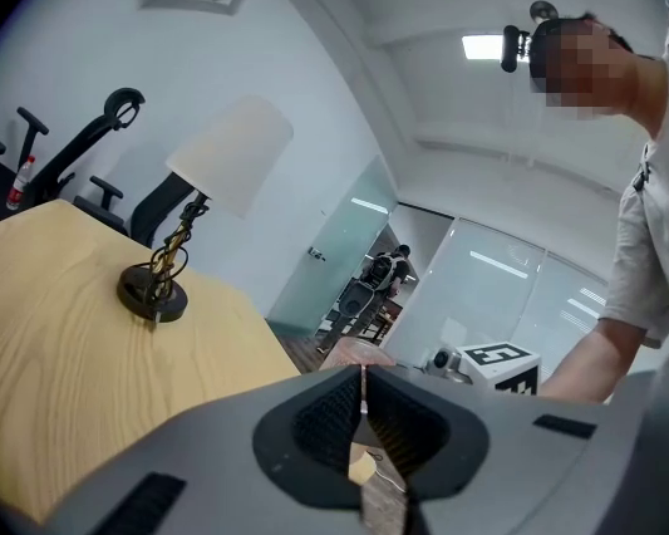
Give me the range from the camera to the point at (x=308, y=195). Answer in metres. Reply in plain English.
Its depth is about 1.68 meters.
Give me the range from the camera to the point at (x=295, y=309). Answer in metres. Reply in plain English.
Its depth is about 2.13 meters.
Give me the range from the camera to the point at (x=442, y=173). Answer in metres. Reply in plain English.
Its depth is about 2.24 meters.
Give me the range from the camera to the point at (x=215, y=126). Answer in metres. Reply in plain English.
Its depth is about 0.20 meters.
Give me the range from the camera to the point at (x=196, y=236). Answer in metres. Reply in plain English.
Its depth is about 1.23 meters.
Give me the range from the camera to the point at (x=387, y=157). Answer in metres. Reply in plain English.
Its depth is about 2.26 meters.
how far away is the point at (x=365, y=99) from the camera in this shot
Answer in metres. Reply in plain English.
Looks like 1.70 meters.
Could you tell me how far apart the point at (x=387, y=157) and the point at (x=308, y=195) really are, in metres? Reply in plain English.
~1.35 meters
